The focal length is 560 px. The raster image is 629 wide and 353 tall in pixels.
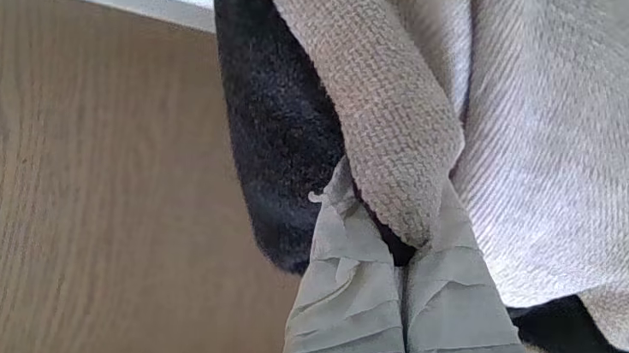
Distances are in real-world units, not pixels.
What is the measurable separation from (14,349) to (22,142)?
160 mm

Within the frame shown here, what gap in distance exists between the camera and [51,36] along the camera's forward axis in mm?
383

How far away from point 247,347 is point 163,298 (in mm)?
101

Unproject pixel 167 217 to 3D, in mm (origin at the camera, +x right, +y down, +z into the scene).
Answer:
(-119, 33, 454)

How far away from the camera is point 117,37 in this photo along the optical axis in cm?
40.2

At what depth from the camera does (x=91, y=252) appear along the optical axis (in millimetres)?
432

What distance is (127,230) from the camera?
44.2cm

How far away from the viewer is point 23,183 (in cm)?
39.7

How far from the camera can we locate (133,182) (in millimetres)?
433

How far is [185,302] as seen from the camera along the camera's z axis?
481 millimetres

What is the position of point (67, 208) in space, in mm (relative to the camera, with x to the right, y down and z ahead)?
(-182, 24, 416)

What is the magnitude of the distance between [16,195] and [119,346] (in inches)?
5.97

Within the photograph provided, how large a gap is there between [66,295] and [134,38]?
7.98 inches

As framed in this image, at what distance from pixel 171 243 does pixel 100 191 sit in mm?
72

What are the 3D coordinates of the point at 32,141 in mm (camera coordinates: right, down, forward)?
(-196, -24, 394)

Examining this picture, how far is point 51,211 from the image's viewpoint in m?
0.41

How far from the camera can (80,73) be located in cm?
39.7

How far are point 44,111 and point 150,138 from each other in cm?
7.4
